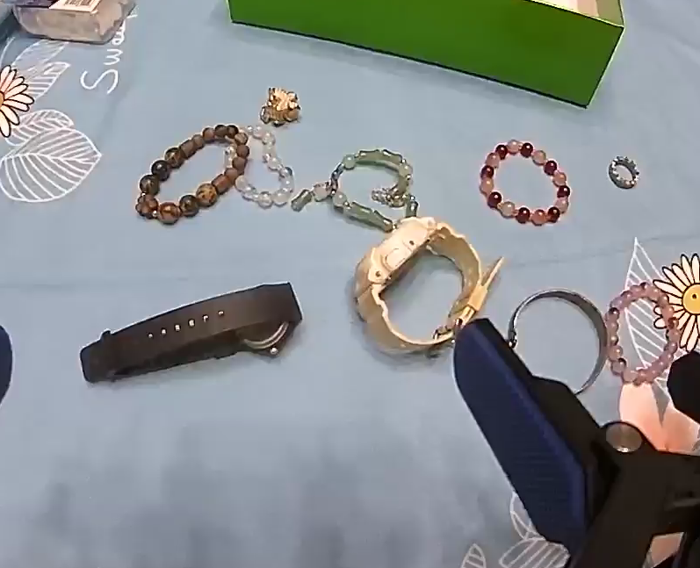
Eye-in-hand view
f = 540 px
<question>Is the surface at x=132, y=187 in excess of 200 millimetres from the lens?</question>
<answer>Yes.</answer>
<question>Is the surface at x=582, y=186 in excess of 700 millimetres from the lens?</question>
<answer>No.</answer>
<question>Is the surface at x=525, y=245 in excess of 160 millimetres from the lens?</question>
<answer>Yes.</answer>
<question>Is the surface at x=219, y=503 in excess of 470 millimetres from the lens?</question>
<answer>No.</answer>
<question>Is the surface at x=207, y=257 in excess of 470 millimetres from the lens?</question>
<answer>No.</answer>
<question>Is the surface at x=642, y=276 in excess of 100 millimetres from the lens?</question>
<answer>Yes.</answer>
